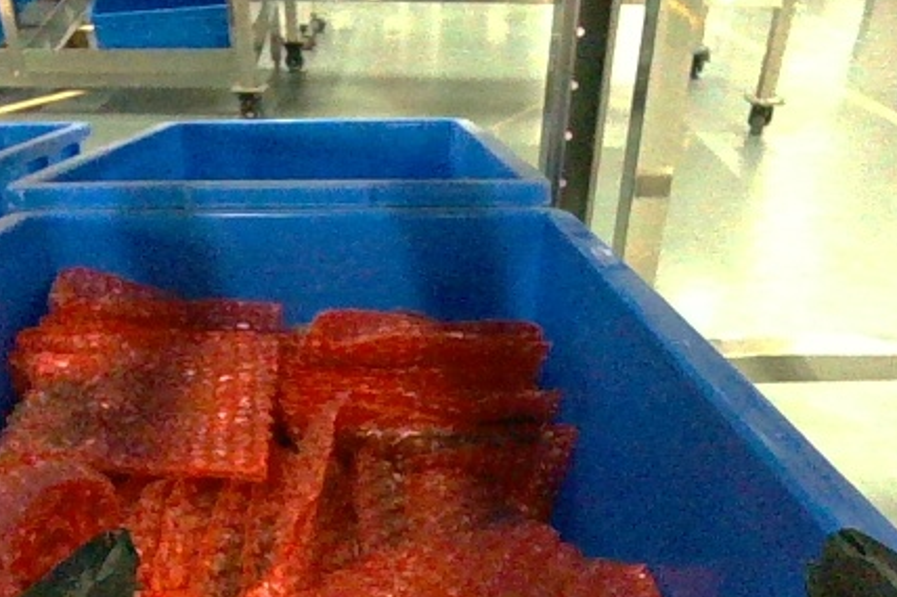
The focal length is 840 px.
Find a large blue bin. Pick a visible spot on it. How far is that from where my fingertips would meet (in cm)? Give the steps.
Where the fingertips would meet: at (464, 557), depth ≈ 10.1 cm
Large blue bin: at (198, 164), depth ≈ 94.9 cm
Ahead = object depth - fingertip depth = 94.9 - 10.1 = 84.8 cm
Right of the fingertips ≈ -22.5 cm
Down from the fingertips ≈ -25.2 cm
Total distance = √(ahead² + right² + down²) = √(84.8² + (-22.5)² + (-25.2)²) = 91.3 cm
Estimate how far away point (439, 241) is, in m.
0.527
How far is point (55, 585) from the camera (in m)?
0.086
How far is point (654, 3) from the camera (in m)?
0.714
